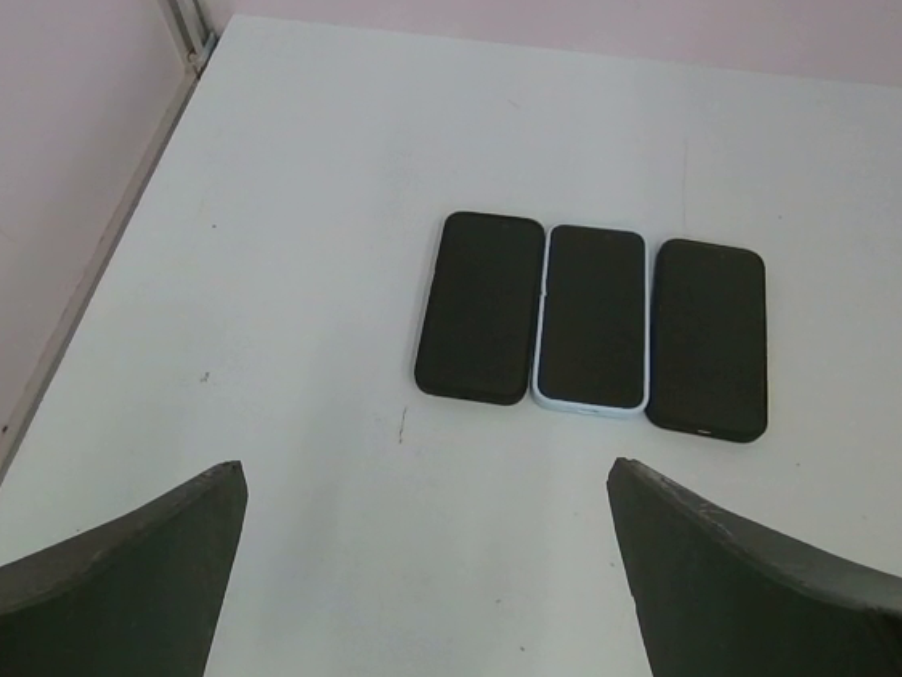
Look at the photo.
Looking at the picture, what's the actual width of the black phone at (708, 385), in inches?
Probably around 3.0 in.
